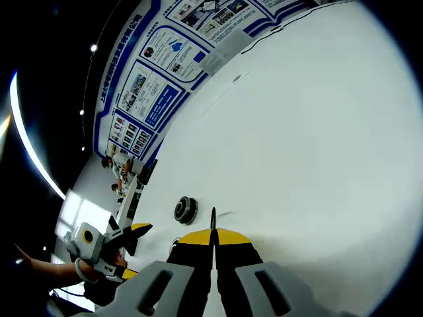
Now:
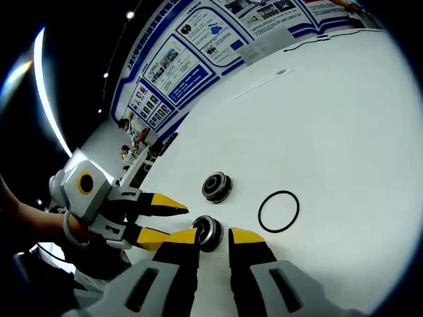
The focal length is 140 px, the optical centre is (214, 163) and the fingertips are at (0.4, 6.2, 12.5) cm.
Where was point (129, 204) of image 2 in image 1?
[119, 239]
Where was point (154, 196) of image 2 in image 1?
[131, 227]
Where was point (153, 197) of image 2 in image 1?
[131, 227]
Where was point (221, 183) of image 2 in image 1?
[186, 206]
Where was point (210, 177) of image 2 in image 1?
[178, 203]
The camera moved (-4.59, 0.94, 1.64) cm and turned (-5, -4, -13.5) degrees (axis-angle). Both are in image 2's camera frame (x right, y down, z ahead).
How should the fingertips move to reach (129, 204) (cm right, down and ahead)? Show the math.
Same point in image 1: (119, 239)
Lens distortion: too large to triangulate
Depth by eye ~ 15.8 cm
Right of the camera ~ -11.3 cm
Down from the camera ~ 5.5 cm
Offset = (right, down, depth) - fingertips = (-11.3, 5.5, 15.8) - (0.4, 6.2, 12.5) = (-11.7, -0.7, 3.3) cm
Between the fingers? no
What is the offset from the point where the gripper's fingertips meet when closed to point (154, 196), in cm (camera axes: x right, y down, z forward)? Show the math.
Same point in image 1: (131, 227)
Lens distortion: too large to triangulate
Depth by eye ~ 16.4 cm
Right of the camera ~ -7.6 cm
Down from the camera ~ 4.3 cm
Offset = (right, down, depth) - fingertips = (-7.6, 4.3, 16.4) - (0.4, 6.2, 12.5) = (-8.0, -1.9, 3.9) cm
Between the fingers? no
